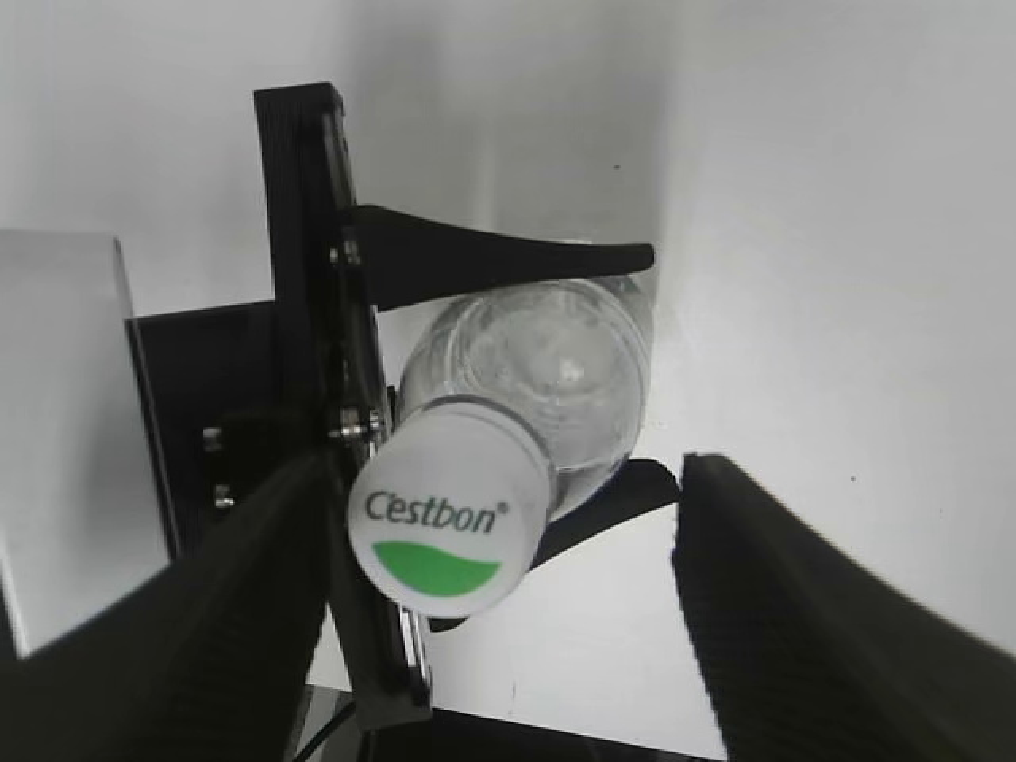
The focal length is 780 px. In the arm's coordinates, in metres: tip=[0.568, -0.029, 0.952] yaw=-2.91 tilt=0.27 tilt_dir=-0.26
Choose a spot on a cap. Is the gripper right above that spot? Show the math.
Cap: pixel (448, 529)
Going straight down, the gripper lands at: (504, 515)
Gap right in the picture ≈ -0.008 m
Gap up in the picture ≈ -0.001 m
Picture right, in the arm's axes = (cos(yaw), sin(yaw)) = (cos(-2.91), sin(-2.91)) = (-0.973, -0.230)
Picture up, in the arm's axes = (-sin(yaw), cos(yaw)) = (0.230, -0.973)
Move = gap right × picture right + gap up × picture up = -0.008 × (-0.973, -0.230) + (-0.001) × (0.230, -0.973) = (0.008, 0.003) m
Target = tip + move = (0.568, -0.029) + (0.008, 0.003) = (0.576, -0.026) m
Distance to move = √(0.008² + 0.003²) = 0.009 m
Lined up (within 0.02 m)? 0.009 < 0.02, so yes
